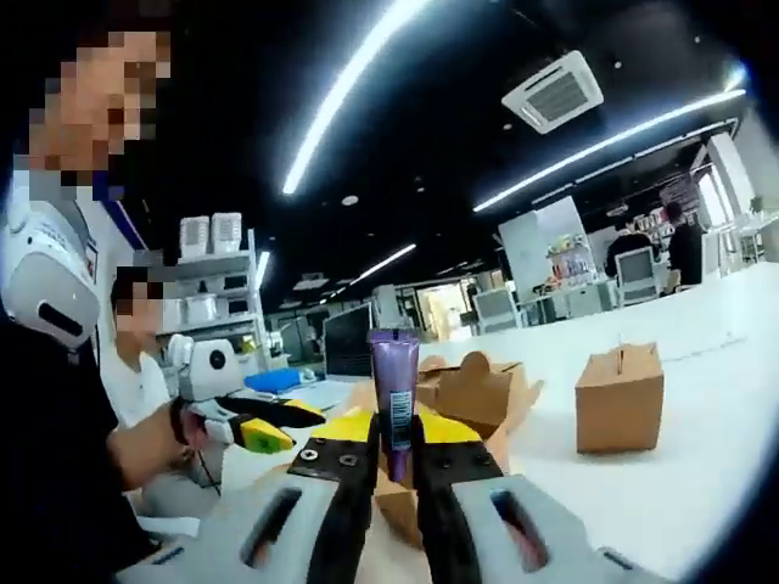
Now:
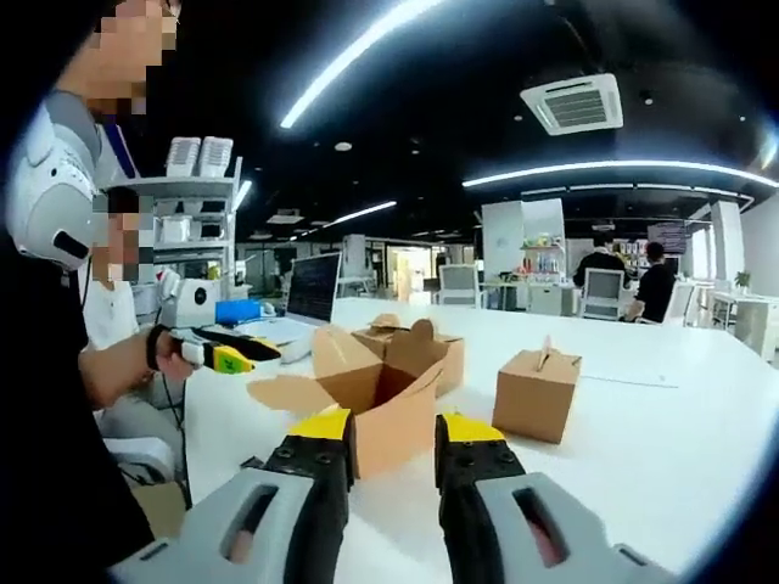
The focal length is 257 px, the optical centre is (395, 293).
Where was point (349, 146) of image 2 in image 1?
[356, 199]
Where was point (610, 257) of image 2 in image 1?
[633, 236]
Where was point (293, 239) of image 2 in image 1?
[323, 302]
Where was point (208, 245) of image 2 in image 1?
[237, 320]
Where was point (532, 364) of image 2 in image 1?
[611, 367]
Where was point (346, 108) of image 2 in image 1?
[343, 162]
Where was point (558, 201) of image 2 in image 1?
[568, 199]
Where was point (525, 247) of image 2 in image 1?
[550, 255]
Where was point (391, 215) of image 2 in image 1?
[413, 259]
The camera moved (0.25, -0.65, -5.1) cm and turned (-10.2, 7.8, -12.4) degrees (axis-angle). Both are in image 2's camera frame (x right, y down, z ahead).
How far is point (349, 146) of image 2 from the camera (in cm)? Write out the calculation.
In image 1: (356, 199)
Lens distortion: too large to triangulate
Depth by eye ≈ 306.2 cm
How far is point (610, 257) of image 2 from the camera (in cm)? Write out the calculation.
In image 1: (633, 236)
Lens distortion: too large to triangulate
Depth by eye ≈ 188.0 cm
